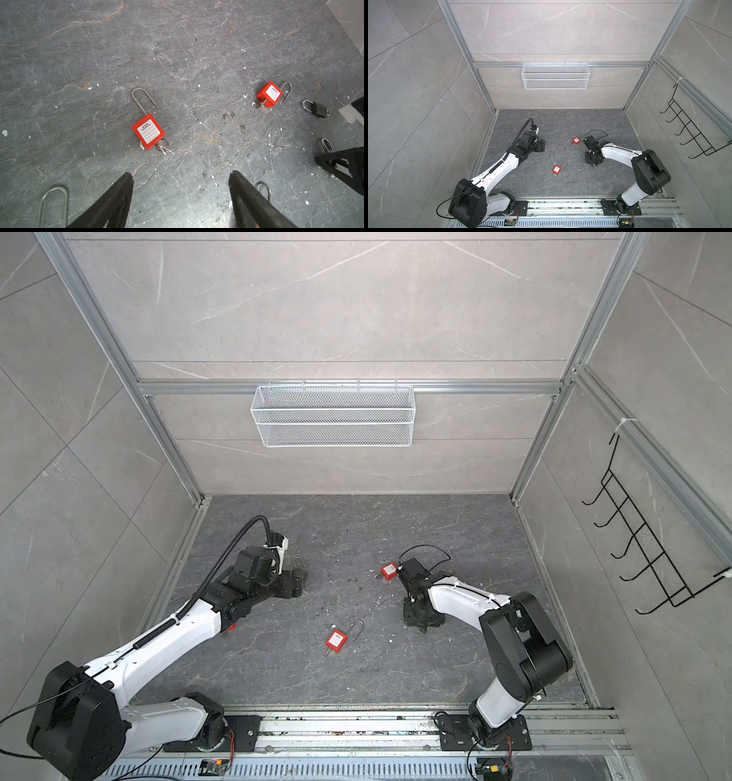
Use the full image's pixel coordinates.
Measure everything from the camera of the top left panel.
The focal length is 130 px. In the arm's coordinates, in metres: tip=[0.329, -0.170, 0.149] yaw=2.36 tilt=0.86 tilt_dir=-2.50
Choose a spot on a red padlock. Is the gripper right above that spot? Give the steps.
Red padlock: pixel (148, 131)
Spot straight below the gripper: (167, 171)
Offset right in the picture ≈ -0.034 m
Offset up in the picture ≈ 0.059 m
Picture right, in the arm's axes = (cos(yaw), sin(yaw)) = (cos(2.36), sin(2.36)) = (-0.710, 0.704)
Picture up, in the arm's axes = (-sin(yaw), cos(yaw)) = (-0.704, -0.710)
Move = offset right × picture right + offset up × picture up = -0.034 × (-0.710, 0.704) + 0.059 × (-0.704, -0.710) = (-0.017, -0.066) m
Target = tip + move = (0.329, -0.170) + (-0.017, -0.066) = (0.312, -0.236) m
Length of the move = √((-0.017)² + (-0.066)²) = 0.068 m
Lined up (within 0.02 m)? 0.068 ≥ 0.02, so no
